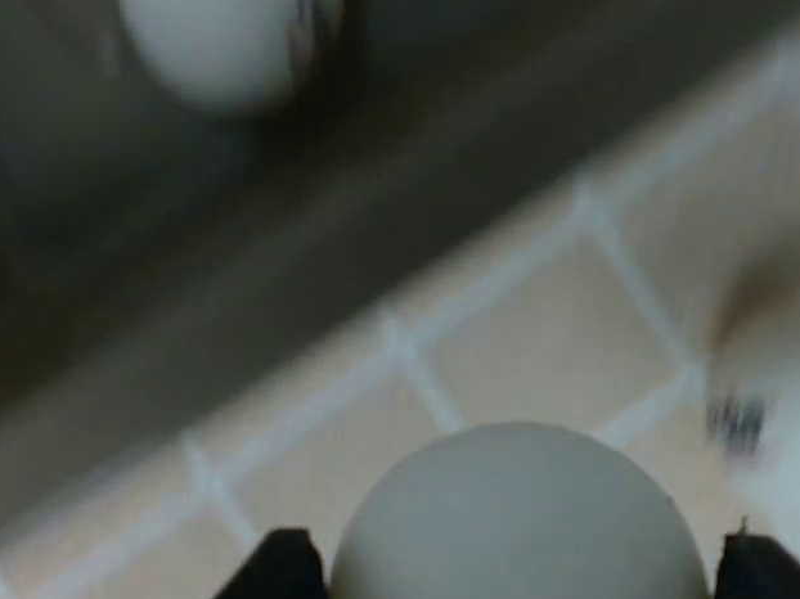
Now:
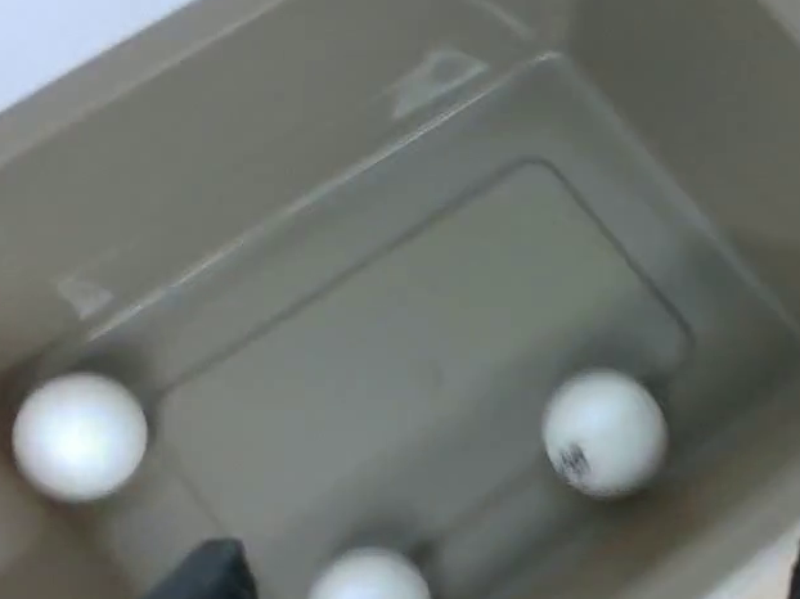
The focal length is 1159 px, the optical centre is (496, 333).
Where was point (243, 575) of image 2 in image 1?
on the gripper
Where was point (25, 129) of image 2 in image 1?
out of view
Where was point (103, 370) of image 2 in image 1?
out of view
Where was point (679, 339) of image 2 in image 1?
out of view
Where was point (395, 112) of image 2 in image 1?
out of view
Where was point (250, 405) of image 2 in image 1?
out of view
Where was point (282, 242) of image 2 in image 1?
out of view
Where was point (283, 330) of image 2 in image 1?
out of view
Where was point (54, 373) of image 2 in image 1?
out of view
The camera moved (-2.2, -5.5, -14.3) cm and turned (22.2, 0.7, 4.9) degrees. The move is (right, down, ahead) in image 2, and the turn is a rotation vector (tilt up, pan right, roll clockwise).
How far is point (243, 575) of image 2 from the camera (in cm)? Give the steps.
Same point in image 1: it moves with the camera, so can't triangulate
Depth ≈ 10.8 cm
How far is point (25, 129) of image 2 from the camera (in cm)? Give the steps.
Same point in image 1: out of view, so can't triangulate
Depth ≈ 32.2 cm
